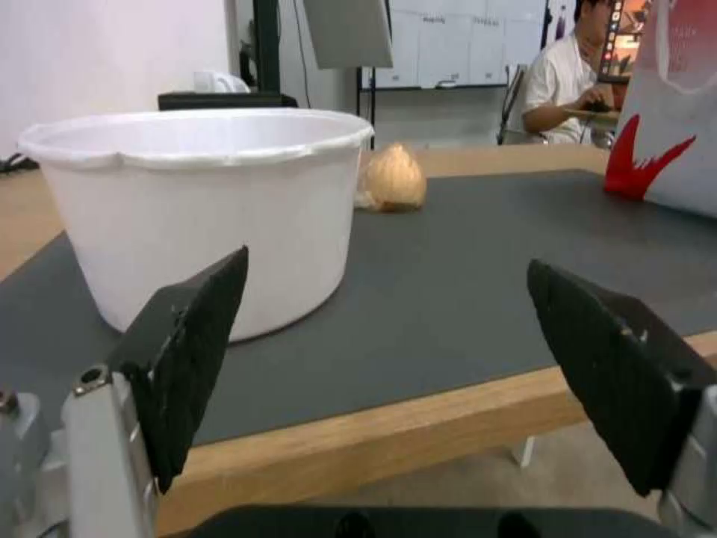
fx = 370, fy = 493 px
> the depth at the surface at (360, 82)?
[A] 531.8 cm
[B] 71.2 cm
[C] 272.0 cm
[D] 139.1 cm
[C] 272.0 cm
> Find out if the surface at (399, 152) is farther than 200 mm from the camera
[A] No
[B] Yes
[B] Yes
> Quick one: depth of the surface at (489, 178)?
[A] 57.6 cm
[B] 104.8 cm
[A] 57.6 cm
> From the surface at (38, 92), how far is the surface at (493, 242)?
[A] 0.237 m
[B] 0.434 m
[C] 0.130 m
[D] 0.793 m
[D] 0.793 m
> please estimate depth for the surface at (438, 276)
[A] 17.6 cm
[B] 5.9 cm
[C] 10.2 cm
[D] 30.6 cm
[D] 30.6 cm
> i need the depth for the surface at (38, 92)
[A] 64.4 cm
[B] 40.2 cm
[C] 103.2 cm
[A] 64.4 cm
